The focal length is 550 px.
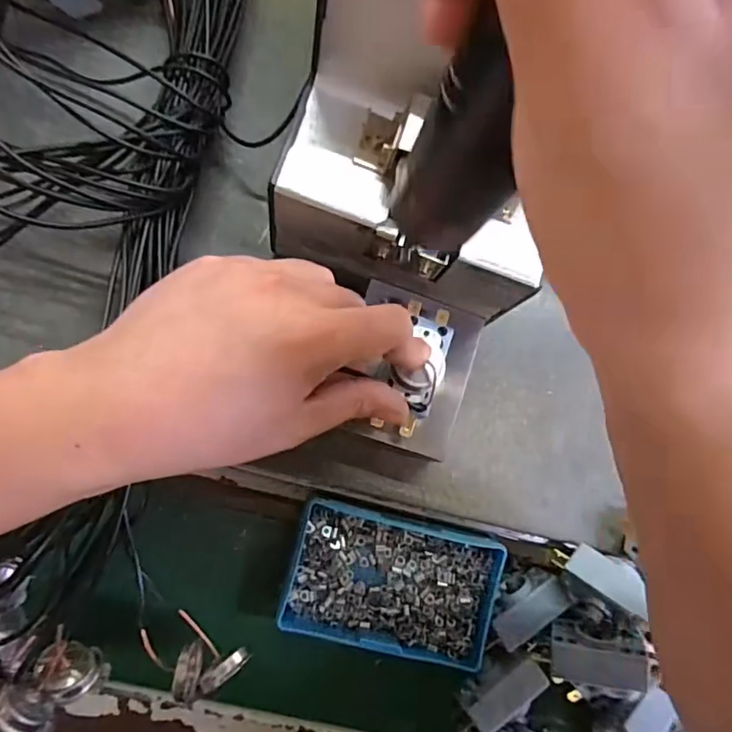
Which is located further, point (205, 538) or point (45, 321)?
point (205, 538)

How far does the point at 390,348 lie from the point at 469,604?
17.9 centimetres

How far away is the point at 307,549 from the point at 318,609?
0.036 meters

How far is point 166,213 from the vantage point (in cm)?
27.1

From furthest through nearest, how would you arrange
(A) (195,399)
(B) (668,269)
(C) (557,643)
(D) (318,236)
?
(C) (557,643) > (D) (318,236) > (A) (195,399) > (B) (668,269)

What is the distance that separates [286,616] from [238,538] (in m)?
0.050

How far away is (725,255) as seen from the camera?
3.59 inches

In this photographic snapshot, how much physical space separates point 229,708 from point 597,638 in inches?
7.89

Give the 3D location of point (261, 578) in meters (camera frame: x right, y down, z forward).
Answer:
(-0.059, 0.122, 0.312)

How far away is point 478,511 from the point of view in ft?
1.004

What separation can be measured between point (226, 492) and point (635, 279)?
10.54 inches

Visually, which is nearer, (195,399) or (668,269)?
(668,269)

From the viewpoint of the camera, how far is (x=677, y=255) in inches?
3.55

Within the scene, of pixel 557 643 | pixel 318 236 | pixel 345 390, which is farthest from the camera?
pixel 557 643

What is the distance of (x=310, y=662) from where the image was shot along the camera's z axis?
0.304m

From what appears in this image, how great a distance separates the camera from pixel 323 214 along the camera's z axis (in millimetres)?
249

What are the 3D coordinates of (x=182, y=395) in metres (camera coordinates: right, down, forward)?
(-0.062, 0.010, 0.185)

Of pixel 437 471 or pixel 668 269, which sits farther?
pixel 437 471

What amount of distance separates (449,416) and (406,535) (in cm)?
8.1

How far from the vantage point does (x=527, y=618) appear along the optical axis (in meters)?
0.305

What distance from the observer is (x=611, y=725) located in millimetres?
297

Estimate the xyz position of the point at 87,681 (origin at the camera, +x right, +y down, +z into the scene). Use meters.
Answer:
(-0.133, 0.151, 0.261)

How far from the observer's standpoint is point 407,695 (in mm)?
312
